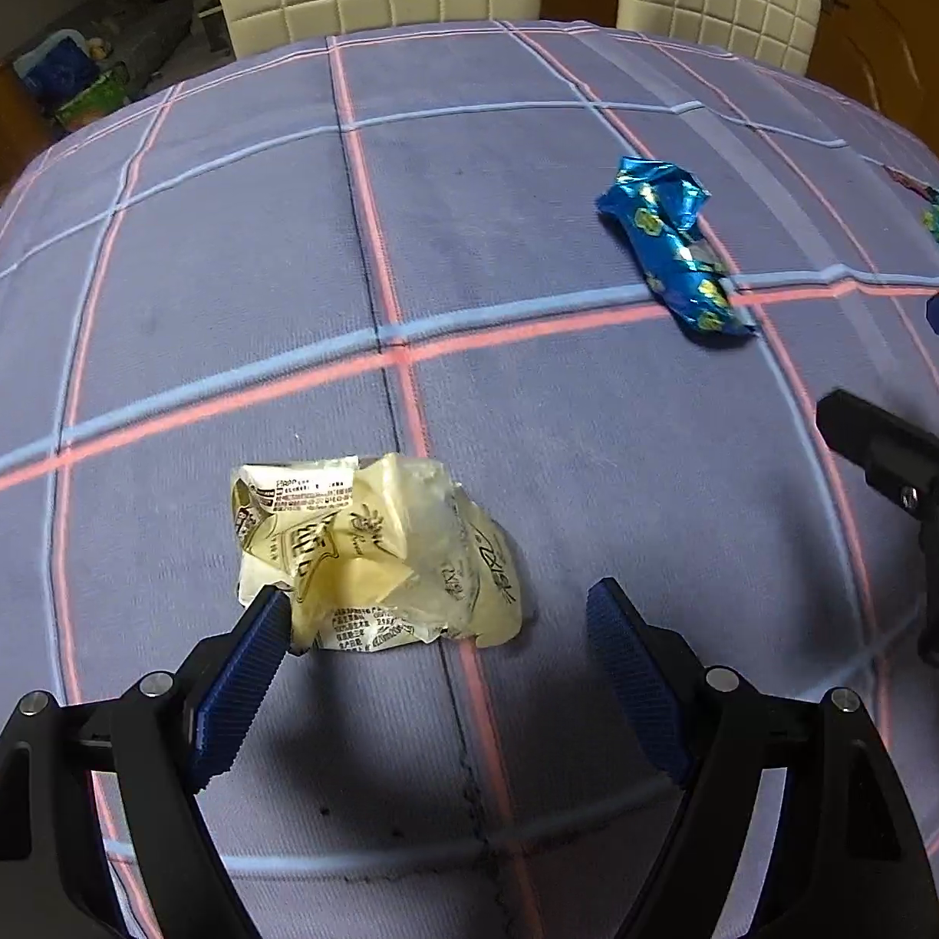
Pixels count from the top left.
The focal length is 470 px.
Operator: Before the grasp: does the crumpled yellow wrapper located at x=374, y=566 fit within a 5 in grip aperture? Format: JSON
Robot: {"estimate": true}
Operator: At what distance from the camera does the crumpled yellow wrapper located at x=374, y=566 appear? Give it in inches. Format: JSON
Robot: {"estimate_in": 4.2}
